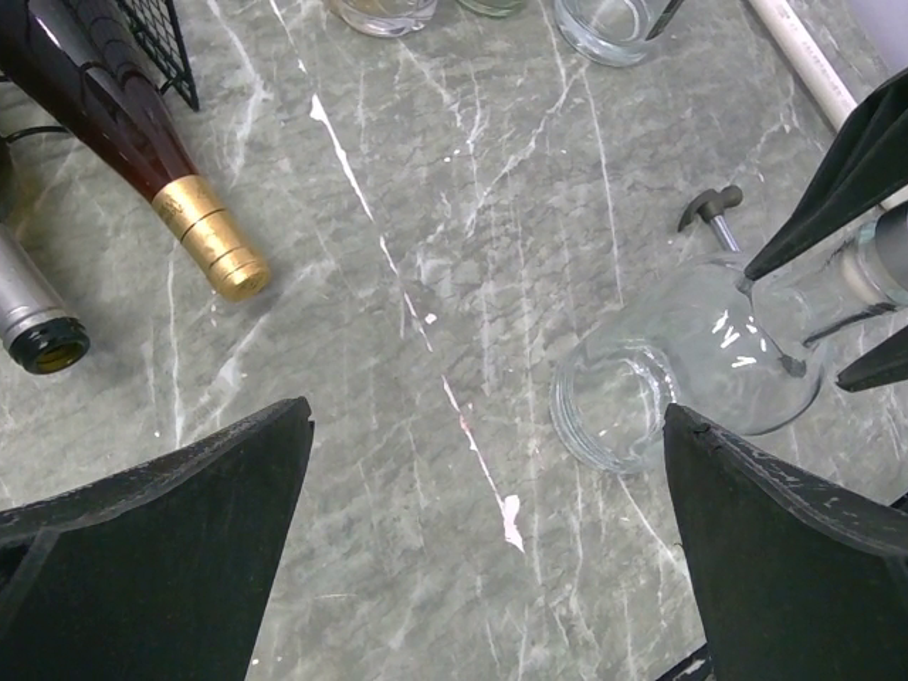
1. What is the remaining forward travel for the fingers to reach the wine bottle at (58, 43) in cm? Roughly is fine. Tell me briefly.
Something like 22cm.
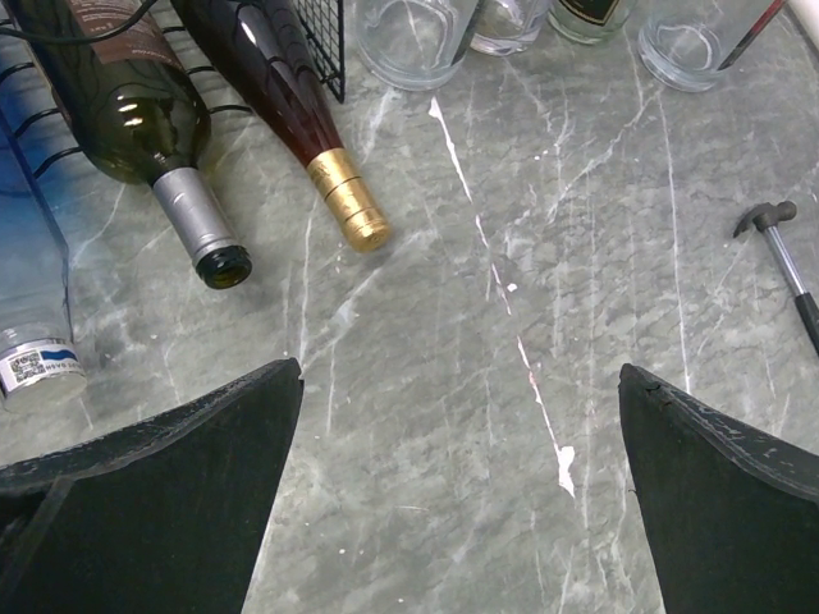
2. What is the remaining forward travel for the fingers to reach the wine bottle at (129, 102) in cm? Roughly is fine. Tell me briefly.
Something like 20cm.
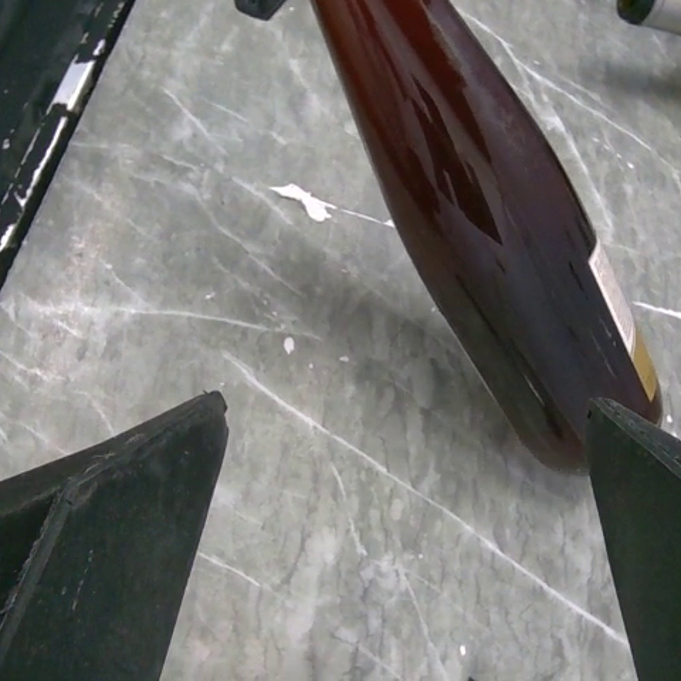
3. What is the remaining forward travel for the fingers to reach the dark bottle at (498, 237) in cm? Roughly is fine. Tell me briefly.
Something like 10cm.
